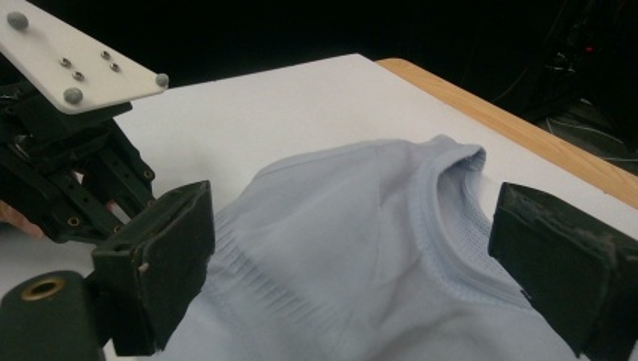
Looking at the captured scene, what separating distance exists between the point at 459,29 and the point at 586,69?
82.2 centimetres

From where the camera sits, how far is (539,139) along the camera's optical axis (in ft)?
1.369

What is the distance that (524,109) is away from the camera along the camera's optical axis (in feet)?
4.984

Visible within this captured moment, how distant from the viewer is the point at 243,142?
352mm

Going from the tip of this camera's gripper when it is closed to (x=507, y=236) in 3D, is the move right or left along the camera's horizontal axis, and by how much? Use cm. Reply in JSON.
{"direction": "right", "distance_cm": 4.1}

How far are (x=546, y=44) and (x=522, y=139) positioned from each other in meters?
1.056

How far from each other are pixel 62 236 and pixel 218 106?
0.870 ft

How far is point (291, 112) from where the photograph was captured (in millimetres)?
406

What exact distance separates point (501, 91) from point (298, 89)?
1.254m

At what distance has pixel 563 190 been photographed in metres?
0.311

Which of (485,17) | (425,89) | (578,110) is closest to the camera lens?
(425,89)

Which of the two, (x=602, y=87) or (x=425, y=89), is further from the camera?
(x=602, y=87)

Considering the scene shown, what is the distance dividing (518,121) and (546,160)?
89 mm

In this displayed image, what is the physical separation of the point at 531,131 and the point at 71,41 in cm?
48.5

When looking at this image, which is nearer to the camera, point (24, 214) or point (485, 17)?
point (24, 214)

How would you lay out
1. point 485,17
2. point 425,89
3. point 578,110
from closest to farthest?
point 425,89 → point 485,17 → point 578,110

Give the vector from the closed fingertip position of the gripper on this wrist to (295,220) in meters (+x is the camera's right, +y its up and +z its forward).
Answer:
(-0.024, -0.021, 0.109)

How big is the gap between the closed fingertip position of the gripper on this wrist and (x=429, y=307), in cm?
13.0

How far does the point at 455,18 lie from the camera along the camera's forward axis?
1337mm

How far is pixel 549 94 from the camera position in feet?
5.220

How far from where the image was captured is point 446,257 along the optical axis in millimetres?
216

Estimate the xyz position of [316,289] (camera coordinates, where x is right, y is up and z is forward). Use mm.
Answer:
(-1, -68, 203)

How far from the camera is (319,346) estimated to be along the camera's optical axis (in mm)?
188

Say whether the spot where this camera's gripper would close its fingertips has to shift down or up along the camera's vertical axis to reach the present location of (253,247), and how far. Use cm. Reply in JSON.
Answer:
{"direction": "down", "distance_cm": 3.7}

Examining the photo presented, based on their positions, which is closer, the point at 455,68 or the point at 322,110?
the point at 322,110

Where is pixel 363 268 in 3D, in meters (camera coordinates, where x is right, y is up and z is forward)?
(0.029, -0.057, 0.211)

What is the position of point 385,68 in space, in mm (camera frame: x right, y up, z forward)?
(118, 195, 570)
